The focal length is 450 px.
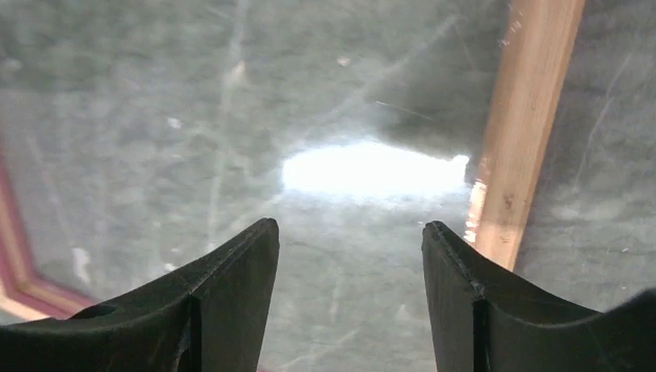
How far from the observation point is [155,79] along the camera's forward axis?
22.3 centimetres

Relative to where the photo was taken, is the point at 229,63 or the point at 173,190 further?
the point at 173,190

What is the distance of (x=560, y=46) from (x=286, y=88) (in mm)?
107

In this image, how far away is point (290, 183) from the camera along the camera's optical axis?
213 millimetres

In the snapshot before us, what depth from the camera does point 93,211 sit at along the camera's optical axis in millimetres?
289

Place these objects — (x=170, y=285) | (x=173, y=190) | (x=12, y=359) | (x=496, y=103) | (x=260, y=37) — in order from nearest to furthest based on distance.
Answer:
(x=12, y=359) → (x=170, y=285) → (x=496, y=103) → (x=260, y=37) → (x=173, y=190)

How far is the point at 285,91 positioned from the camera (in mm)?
194

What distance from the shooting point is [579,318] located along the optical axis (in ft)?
0.21

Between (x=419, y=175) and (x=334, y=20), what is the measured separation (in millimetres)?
69

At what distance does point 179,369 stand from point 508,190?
127mm

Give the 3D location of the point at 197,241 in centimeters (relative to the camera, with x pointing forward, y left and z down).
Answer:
(25.8, 7.1, 3.1)

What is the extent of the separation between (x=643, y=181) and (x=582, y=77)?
0.137ft

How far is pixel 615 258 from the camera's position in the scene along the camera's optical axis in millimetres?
160

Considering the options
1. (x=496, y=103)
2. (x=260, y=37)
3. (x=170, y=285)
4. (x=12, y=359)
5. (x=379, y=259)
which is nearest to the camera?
(x=12, y=359)

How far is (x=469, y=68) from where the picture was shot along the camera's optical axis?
0.511ft

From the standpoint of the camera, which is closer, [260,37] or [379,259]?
[260,37]

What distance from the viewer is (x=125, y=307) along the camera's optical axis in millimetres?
80

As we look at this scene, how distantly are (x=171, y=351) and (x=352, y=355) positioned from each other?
0.607 ft

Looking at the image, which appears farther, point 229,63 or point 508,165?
point 229,63

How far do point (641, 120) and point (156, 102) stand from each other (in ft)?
0.68

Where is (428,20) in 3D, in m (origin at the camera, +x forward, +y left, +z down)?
(0.156, -0.036, -0.058)

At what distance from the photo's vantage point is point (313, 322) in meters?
0.24

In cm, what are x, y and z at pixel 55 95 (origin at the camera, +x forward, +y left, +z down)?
(26.0, 14.9, -5.0)
